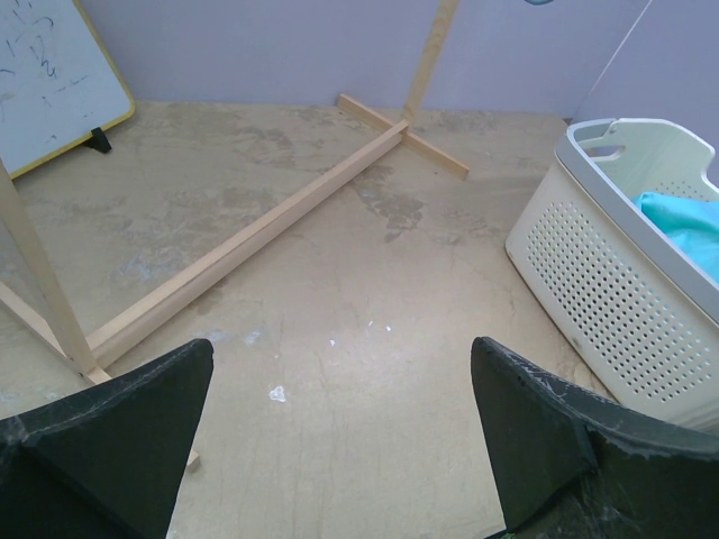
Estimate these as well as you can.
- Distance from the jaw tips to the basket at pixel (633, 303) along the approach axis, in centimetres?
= 20.7
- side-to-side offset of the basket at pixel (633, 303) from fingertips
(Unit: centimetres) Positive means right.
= +29.8
